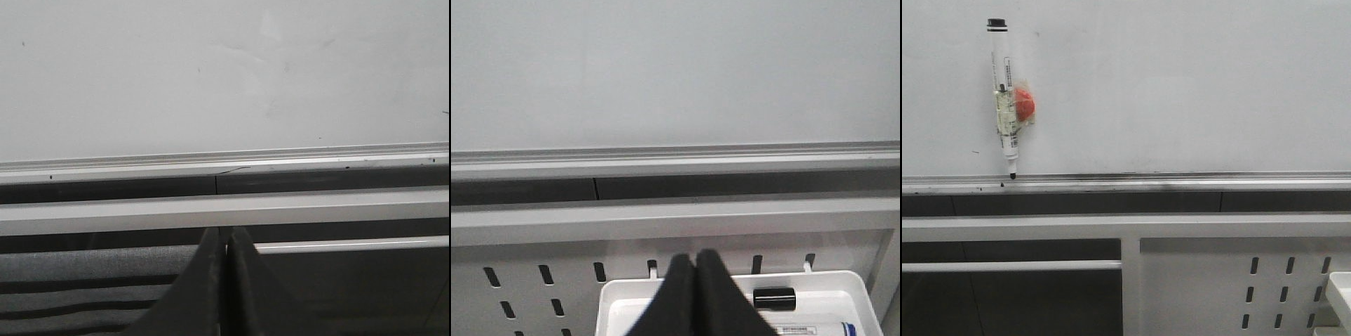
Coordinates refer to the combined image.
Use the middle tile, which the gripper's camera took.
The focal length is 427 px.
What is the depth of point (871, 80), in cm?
22.9
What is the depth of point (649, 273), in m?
0.336
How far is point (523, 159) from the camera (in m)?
0.248
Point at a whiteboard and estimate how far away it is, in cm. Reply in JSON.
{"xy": [677, 53], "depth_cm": 21.4}
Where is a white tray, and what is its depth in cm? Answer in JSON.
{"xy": [834, 279], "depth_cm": 33.9}
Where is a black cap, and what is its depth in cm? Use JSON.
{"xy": [775, 299], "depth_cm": 33.1}
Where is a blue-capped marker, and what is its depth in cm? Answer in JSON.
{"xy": [812, 332], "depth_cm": 31.3}
